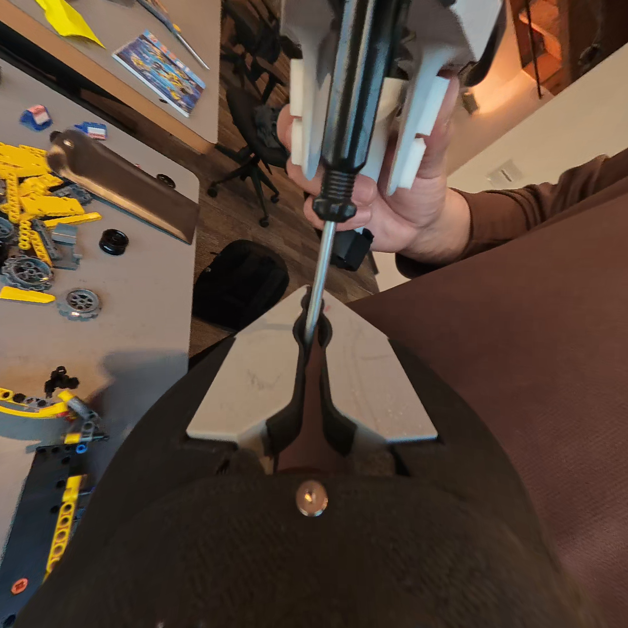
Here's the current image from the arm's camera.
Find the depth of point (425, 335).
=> about 21.5cm
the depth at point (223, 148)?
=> about 170.0cm
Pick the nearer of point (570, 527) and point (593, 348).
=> point (570, 527)
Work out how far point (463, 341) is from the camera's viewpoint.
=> about 19.7cm
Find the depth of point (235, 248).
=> about 102.8cm
